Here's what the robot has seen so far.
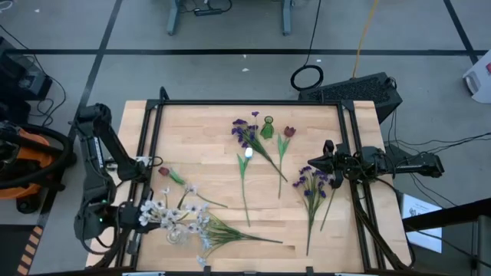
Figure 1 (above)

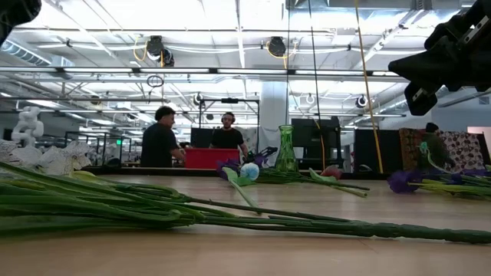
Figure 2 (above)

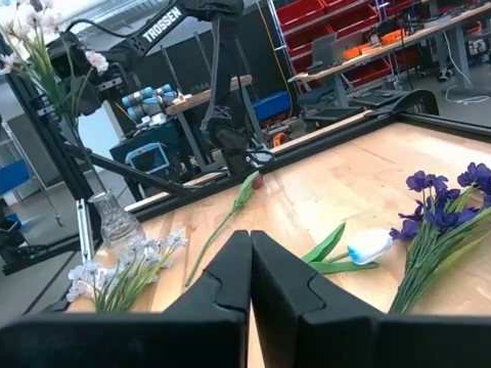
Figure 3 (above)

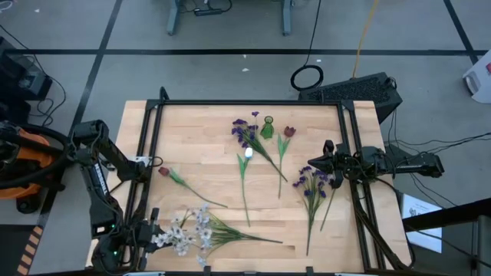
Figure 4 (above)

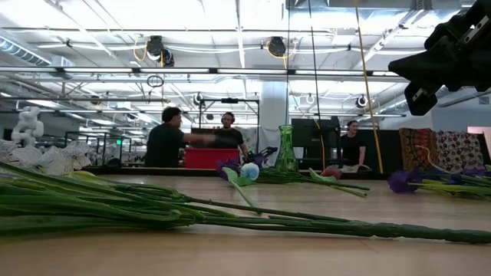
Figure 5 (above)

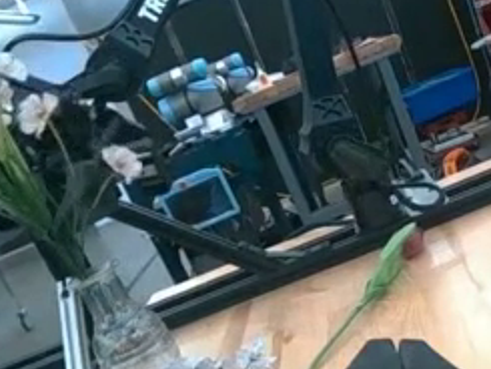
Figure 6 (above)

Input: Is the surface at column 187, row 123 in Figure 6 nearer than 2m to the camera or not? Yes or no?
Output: No.
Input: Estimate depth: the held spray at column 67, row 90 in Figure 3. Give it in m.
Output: 0.54
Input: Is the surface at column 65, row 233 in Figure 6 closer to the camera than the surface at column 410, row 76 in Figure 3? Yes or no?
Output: Yes.
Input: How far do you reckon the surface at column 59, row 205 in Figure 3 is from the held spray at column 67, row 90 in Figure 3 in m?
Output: 4.72
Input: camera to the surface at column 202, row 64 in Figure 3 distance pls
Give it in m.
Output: 4.42
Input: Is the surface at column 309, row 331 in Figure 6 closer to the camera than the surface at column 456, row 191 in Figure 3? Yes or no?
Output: No.
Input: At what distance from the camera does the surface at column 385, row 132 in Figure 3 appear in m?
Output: 0.72
